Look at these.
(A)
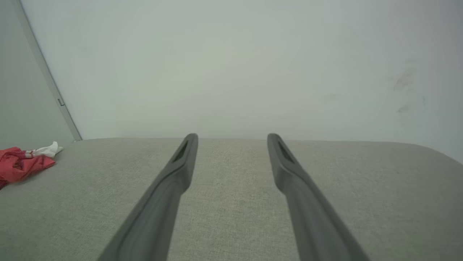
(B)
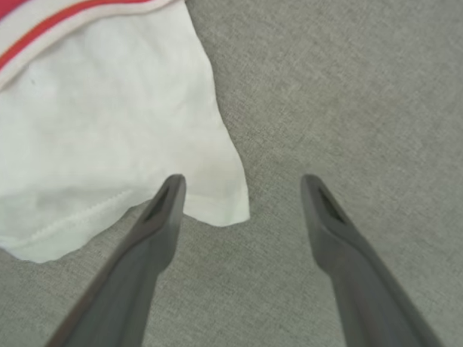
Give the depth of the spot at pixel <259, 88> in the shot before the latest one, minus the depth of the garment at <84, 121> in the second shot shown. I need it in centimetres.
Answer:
48.7 cm
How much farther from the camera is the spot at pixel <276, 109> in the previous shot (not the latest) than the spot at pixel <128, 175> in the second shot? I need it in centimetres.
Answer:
49.1 cm
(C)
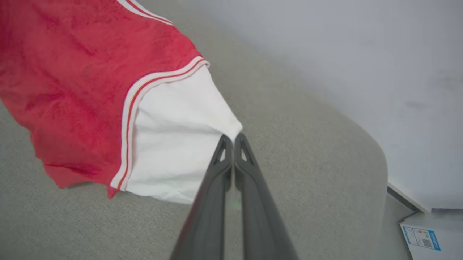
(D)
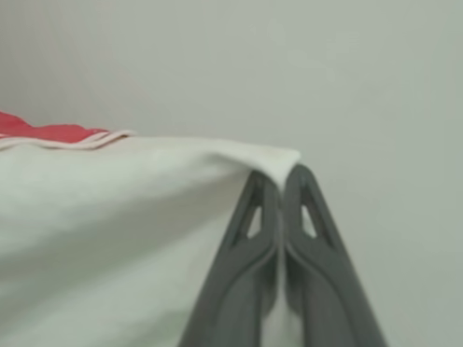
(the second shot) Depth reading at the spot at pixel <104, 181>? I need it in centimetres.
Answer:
about 12.7 cm
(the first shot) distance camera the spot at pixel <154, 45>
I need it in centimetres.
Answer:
about 63.4 cm
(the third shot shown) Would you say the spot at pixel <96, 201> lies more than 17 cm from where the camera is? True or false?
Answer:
true
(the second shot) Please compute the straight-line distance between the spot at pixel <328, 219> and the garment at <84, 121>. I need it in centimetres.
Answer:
about 10.2 cm
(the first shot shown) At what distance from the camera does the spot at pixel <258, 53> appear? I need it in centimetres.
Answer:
about 56.4 cm
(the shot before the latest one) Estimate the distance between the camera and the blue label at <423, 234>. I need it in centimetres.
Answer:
about 62.1 cm
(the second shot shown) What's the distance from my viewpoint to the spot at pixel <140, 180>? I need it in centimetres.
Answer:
about 13.2 cm
